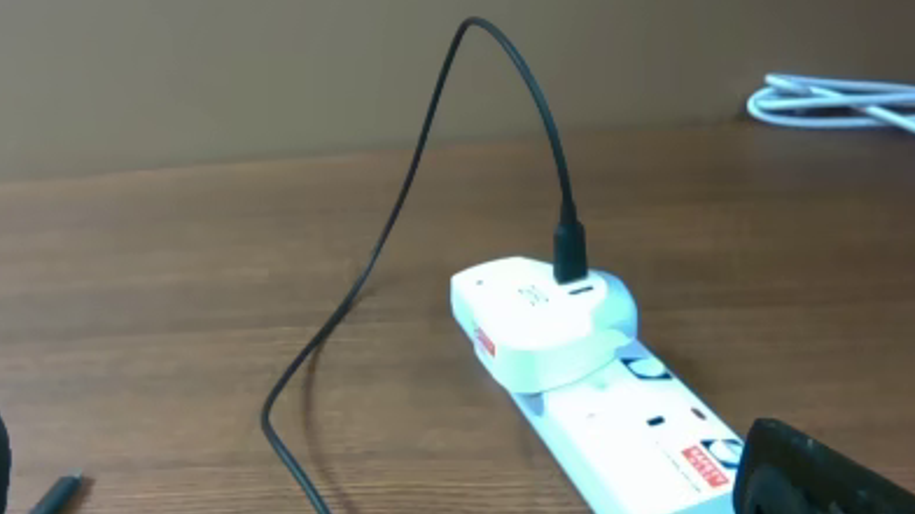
Is the adapter sitting left or right of the fingertips? -> right
Must the jaws be moved left so they line up with the socket? -> nope
Forward gap along the approach axis between gripper tips and the socket? -> approximately 155 mm
